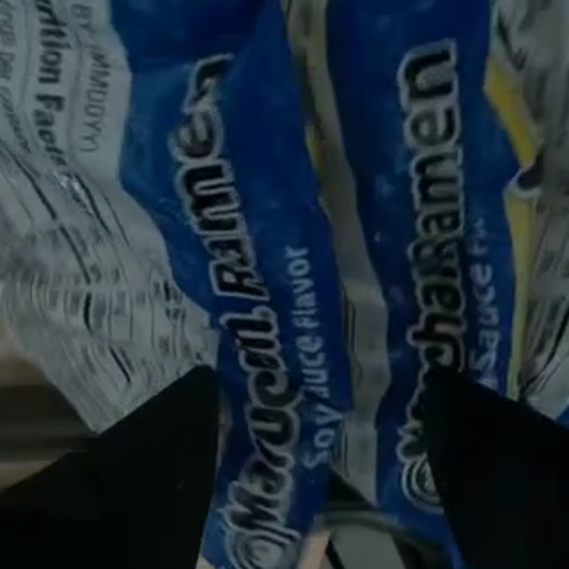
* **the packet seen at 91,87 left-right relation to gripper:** left
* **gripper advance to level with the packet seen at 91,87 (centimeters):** 0.9
